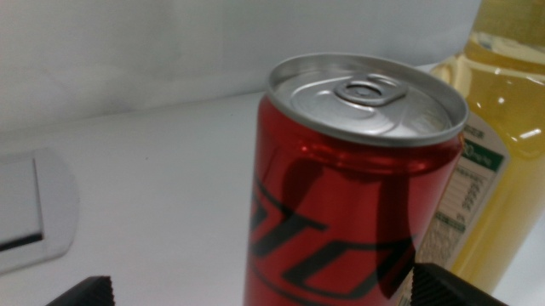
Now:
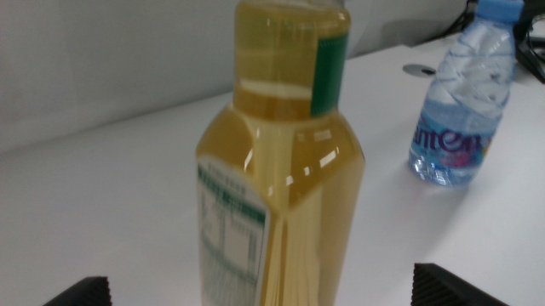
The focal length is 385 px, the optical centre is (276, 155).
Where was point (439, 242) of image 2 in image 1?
out of view
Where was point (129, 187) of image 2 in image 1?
hidden
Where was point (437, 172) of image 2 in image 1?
out of view
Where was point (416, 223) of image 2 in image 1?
out of view
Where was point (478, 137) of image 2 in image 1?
out of view
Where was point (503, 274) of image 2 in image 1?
out of view
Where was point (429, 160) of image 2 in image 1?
out of view
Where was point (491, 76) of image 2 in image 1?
out of view
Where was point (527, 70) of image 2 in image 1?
out of view
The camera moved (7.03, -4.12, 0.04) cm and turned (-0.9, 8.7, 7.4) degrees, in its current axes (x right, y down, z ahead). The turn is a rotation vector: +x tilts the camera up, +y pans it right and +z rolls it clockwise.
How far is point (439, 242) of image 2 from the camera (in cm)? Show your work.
In image 1: out of view, so can't triangulate
Estimated depth ≈ 27.4 cm
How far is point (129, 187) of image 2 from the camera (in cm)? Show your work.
In image 1: hidden, so can't triangulate
Estimated depth ≈ 29.9 cm
